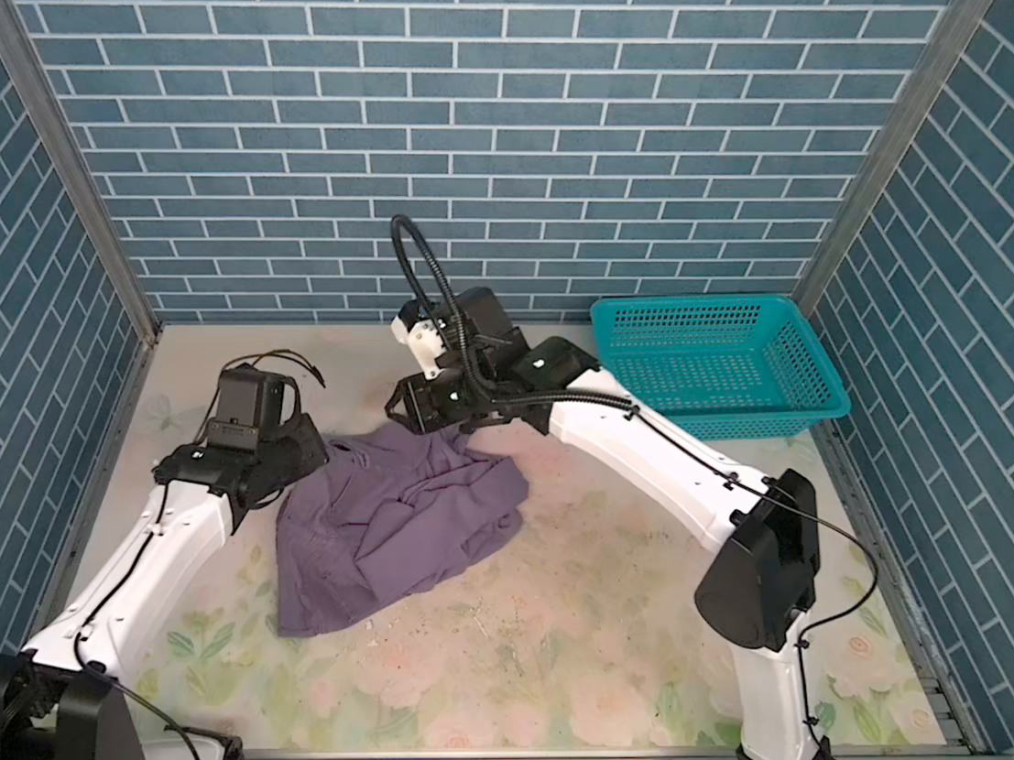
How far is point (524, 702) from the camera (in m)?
0.828
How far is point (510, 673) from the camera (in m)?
0.849
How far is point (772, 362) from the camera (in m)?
1.157
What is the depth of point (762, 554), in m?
0.488
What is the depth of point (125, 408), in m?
1.175
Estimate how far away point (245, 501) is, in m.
0.602
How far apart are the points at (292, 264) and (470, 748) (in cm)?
79.0
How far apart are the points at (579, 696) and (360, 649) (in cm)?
28.0
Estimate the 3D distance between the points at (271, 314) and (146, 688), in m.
0.663
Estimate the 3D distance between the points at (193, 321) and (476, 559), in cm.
72.1
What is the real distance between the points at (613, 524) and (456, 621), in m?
0.268
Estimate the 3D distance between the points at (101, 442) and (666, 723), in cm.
94.9
